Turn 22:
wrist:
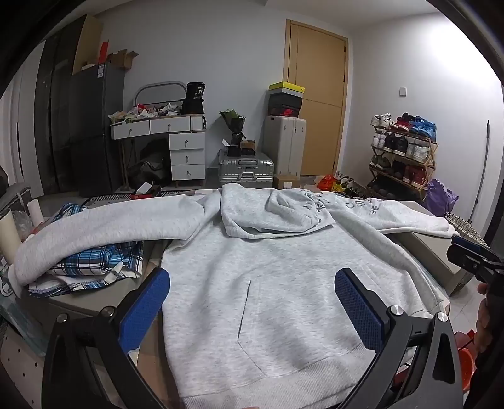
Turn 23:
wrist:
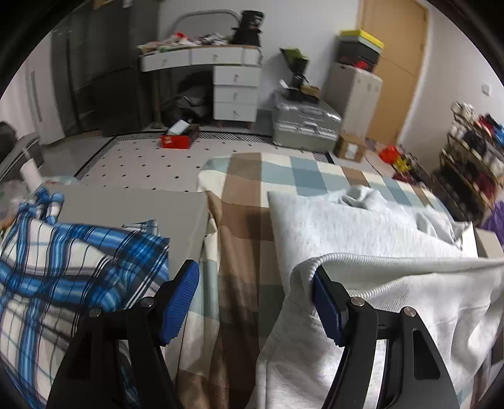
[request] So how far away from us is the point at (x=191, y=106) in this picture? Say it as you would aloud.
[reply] One hundred forty-two centimetres.
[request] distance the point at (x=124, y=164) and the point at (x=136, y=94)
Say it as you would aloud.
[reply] Sixty-seven centimetres.
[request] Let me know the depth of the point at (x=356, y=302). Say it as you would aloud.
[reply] Seven centimetres.
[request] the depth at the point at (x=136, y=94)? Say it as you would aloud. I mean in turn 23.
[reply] One hundred twenty centimetres.
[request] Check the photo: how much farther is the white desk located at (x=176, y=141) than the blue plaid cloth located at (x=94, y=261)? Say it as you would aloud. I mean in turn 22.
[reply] One hundred forty-one centimetres.
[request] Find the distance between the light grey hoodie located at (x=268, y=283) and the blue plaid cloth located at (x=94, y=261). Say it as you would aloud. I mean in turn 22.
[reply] Twenty-two centimetres.
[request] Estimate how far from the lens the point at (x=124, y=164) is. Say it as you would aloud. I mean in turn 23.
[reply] One hundred sixteen centimetres.
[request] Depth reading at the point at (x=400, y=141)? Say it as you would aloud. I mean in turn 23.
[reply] One hundred seventy-six centimetres.
